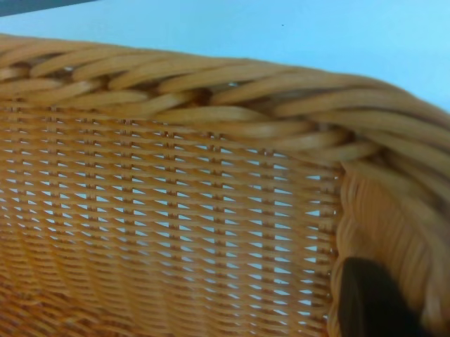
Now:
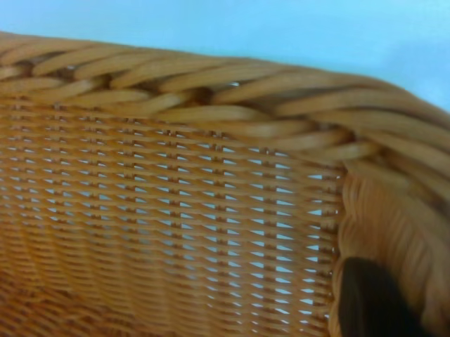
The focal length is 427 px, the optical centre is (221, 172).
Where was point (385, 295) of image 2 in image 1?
on the gripper
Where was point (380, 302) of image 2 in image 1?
on the gripper
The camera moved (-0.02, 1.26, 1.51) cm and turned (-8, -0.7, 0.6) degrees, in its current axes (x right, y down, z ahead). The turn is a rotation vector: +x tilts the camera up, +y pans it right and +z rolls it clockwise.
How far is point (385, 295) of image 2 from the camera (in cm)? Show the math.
In image 1: it moves with the camera, so can't triangulate
Depth by eye ≈ 9.6 cm
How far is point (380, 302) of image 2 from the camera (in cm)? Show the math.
In image 1: it moves with the camera, so can't triangulate
Depth by eye ≈ 9.3 cm
